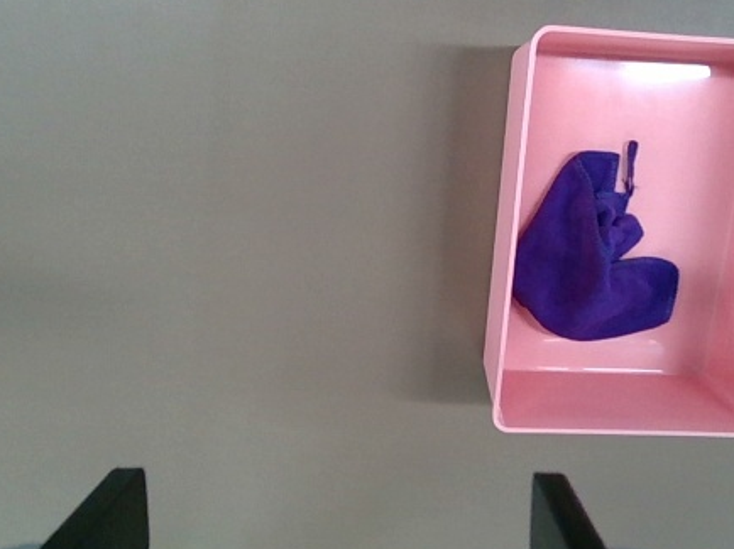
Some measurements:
Straight-line distance, the point at (21,56) to the purple cloth at (589,266) (mm)? Roughly is fine. Tell me briefly. -> Just about 515 mm.
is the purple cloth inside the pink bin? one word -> Yes
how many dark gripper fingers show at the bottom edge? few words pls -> Two fingers
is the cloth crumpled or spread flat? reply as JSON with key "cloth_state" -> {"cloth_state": "crumpled"}
In this photo, does the point at (39,137) lie less than 240 mm from the point the shot was taken from? -> Nope
